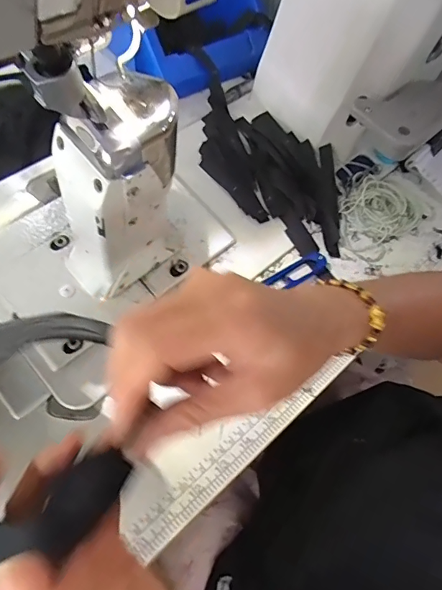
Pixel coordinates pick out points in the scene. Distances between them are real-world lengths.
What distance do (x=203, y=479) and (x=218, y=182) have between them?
0.929 feet

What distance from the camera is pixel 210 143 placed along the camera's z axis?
0.472 metres

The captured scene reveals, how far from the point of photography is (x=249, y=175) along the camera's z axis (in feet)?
1.510

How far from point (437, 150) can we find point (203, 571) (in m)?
0.518

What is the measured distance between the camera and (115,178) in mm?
259

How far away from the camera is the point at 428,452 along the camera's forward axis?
0.288 m

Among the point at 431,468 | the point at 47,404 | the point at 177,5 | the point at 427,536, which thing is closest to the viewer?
the point at 177,5

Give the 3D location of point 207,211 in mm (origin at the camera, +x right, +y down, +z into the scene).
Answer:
(-13, -82, 437)

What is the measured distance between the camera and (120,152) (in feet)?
0.821

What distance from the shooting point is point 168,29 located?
1.909ft

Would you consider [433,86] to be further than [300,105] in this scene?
No

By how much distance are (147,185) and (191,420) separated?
160 mm

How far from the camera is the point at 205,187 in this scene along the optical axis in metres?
0.453

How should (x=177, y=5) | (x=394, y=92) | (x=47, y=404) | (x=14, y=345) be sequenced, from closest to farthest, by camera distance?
(x=177, y=5) → (x=14, y=345) → (x=47, y=404) → (x=394, y=92)

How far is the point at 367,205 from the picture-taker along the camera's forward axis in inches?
18.60

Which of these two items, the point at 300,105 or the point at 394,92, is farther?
the point at 300,105

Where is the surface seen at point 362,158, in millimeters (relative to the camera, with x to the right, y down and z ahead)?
(161, -155, 498)

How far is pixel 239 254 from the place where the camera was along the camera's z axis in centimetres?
42.8

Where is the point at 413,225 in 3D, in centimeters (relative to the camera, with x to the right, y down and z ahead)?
(20.2, -7.3, 45.9)

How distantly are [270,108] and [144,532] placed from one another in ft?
1.416

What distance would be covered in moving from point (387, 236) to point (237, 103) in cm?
22.7

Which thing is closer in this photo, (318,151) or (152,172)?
(152,172)
